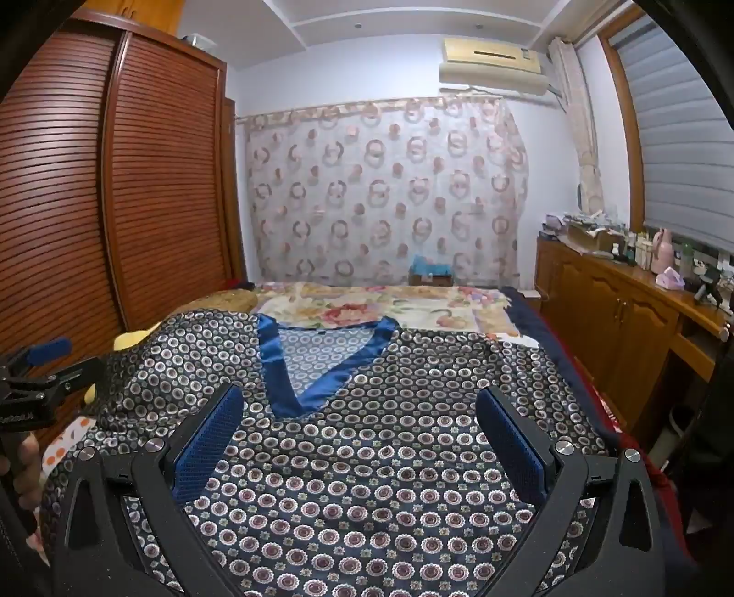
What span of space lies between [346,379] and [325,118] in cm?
216.4

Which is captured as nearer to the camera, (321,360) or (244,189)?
(321,360)

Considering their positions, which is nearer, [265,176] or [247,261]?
[265,176]

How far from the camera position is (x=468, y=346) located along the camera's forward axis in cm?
40.1

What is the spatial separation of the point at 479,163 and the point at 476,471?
212.9 cm

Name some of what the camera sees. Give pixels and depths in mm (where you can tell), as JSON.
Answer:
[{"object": "low wooden sideboard", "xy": [615, 312]}, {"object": "small box", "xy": [431, 275], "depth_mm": 1974}]

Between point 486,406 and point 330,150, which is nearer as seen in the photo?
point 486,406

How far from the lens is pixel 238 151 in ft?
6.618

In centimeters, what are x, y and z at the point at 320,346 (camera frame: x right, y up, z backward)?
(-6.0, -6.6, -44.2)

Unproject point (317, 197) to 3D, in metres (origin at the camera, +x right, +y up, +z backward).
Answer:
(-0.322, 0.833, -2.080)

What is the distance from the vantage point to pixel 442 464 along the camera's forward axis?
21.4cm

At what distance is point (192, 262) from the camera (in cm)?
110.4

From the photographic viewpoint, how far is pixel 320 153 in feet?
6.415

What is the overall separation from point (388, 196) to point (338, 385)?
75.41 inches

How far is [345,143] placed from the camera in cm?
190.4

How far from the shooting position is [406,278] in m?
2.187

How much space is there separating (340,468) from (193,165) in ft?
4.388

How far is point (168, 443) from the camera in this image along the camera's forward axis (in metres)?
0.063
